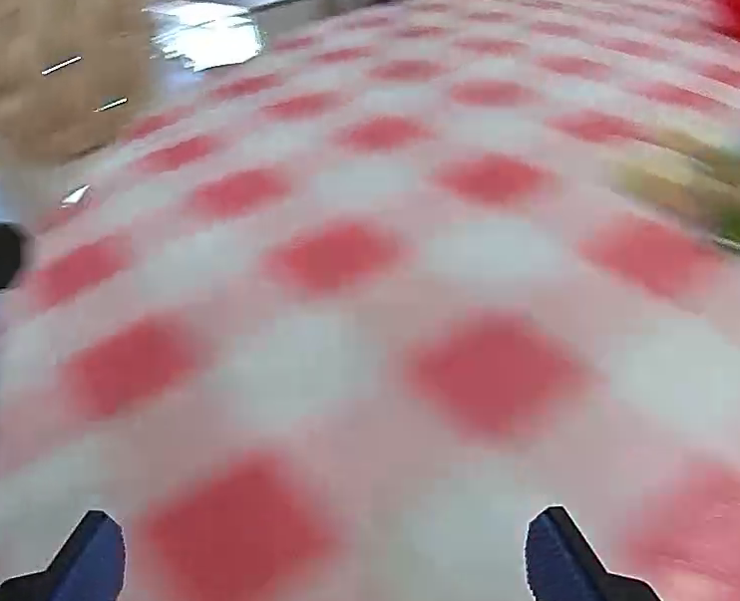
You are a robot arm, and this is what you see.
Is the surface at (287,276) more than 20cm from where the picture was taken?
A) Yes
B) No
A) Yes
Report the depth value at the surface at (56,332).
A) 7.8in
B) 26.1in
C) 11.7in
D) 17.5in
C) 11.7in
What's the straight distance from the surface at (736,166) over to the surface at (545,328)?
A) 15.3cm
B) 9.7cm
A) 15.3cm
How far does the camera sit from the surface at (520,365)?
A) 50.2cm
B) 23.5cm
B) 23.5cm
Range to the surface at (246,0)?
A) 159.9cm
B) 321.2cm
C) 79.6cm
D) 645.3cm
B) 321.2cm
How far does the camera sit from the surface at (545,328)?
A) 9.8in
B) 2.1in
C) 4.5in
A) 9.8in
